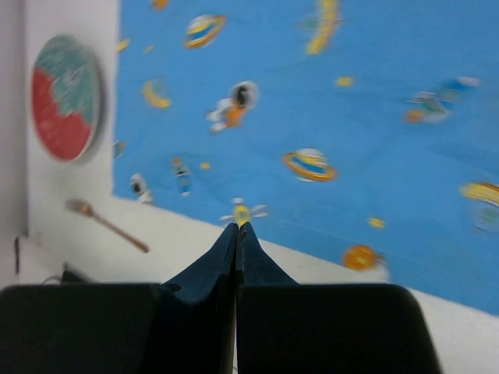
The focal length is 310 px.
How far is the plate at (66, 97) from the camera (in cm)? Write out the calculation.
True span ≈ 21.4 cm
Opposite edges: (67, 34), (67, 161)
Apparent span = 161 - 34 = 127 px
Depth = focal length * true span / apparent span = 310 * 21.4 / 127 = 52.2 cm
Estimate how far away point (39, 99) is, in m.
0.58
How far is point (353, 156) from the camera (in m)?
0.30
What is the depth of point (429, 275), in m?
0.28
